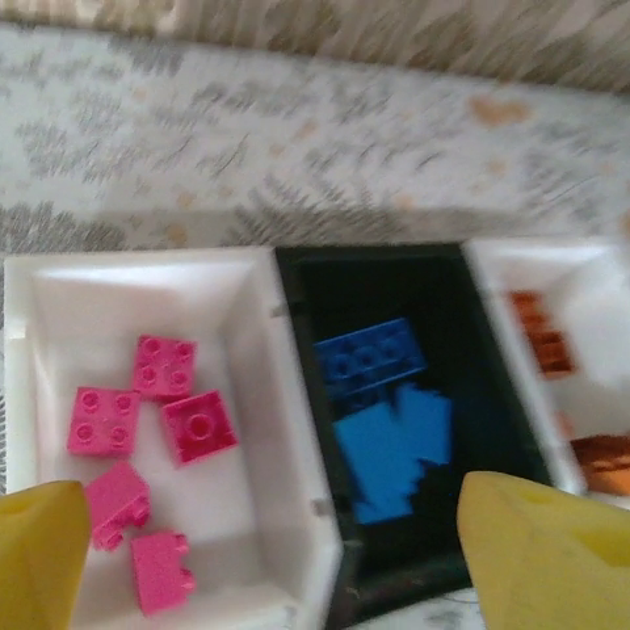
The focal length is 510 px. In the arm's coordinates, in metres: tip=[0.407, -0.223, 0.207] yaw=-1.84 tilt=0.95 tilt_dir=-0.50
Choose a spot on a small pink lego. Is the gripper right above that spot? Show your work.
Small pink lego: pixel (164, 584)
Going straight down, the gripper lands at: (168, 543)
Error right in the image ≈ 0.000 m
Error up in the image ≈ -0.016 m
Image right, in the arm's axes = (cos(yaw), sin(yaw)) = (cos(-1.84), sin(-1.84)) = (-0.266, -0.964)
Image up, in the arm's axes = (-sin(yaw), cos(yaw)) = (0.964, -0.266)
Move = error right × image right + error up × image up = 0.000 × (-0.266, -0.964) + (-0.016) × (0.964, -0.266) = (-0.015, 0.004) m
New position = tip + move = (0.407, -0.223) + (-0.015, 0.004) = (0.392, -0.219) m
Distance to move = √((-0.015)² + 0.004²) = 0.016 m
Lined up (within 0.02 m)? 0.016 < 0.02, so yes
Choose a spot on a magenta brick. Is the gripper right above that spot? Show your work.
Magenta brick: pixel (118, 495)
Going straight down, the gripper lands at: (168, 543)
Error right in the image ≈ -0.023 m
Error up in the image ≈ 0.021 m
Image right, in the arm's axes = (cos(yaw), sin(yaw)) = (cos(-1.84), sin(-1.84)) = (-0.266, -0.964)
Image up, in the arm's axes = (-sin(yaw), cos(yaw)) = (0.964, -0.266)
Move = error right × image right + error up × image up = -0.023 × (-0.266, -0.964) + 0.021 × (0.964, -0.266) = (0.026, 0.017) m
New position = tip + move = (0.407, -0.223) + (0.026, 0.017) = (0.433, -0.206) m
Distance to move = √(0.026² + 0.017²) = 0.031 m
Lined up (within 0.02 m)? 0.031 ≥ 0.02, so no
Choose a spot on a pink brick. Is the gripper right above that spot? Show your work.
Pink brick: pixel (104, 419)
Going straight down, the gripper lands at: (168, 543)
Error right in the image ≈ -0.034 m
Error up in the image ≈ 0.057 m
Image right, in the arm's axes = (cos(yaw), sin(yaw)) = (cos(-1.84), sin(-1.84)) = (-0.266, -0.964)
Image up, in the arm's axes = (-sin(yaw), cos(yaw)) = (0.964, -0.266)
Move = error right × image right + error up × image up = -0.034 × (-0.266, -0.964) + 0.057 × (0.964, -0.266) = (0.064, 0.018) m
New position = tip + move = (0.407, -0.223) + (0.064, 0.018) = (0.471, -0.205) m
Distance to move = √(0.064² + 0.018²) = 0.066 m
Lined up (within 0.02 m)? 0.066 ≥ 0.02, so no
